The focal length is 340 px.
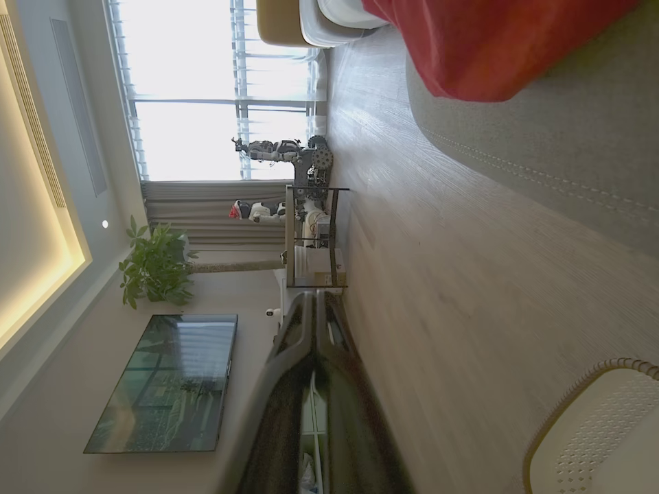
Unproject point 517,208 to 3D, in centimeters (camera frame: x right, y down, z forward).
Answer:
(38.4, -7.8, 71.5)

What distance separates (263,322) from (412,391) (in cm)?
172.8

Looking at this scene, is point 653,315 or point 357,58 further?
point 357,58

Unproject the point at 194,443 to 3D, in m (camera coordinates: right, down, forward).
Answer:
(-0.761, 1.112, 1.882)

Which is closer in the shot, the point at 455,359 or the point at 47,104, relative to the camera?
the point at 455,359

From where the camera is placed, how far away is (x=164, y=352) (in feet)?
8.096

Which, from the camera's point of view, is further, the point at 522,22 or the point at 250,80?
the point at 250,80

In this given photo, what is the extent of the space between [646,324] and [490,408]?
0.466m

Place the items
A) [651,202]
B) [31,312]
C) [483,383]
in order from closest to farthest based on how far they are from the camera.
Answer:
1. [651,202]
2. [483,383]
3. [31,312]

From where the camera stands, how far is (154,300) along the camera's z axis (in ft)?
10.037

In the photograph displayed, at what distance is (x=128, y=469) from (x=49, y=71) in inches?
134.52

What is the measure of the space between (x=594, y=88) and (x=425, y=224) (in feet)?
3.226

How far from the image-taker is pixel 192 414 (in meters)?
2.041

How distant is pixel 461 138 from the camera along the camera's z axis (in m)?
0.370

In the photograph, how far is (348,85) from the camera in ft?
7.931

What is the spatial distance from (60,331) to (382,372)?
271.6 centimetres

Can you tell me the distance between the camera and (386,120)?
5.179 ft

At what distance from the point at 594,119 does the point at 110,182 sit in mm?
4555

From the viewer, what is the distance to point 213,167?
12.846 feet

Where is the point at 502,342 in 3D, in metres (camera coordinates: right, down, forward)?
(0.382, 0.212, 0.774)

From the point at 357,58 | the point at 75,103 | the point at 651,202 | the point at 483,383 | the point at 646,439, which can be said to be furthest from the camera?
the point at 75,103

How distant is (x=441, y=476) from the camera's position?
1104mm

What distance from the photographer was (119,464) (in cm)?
185.2
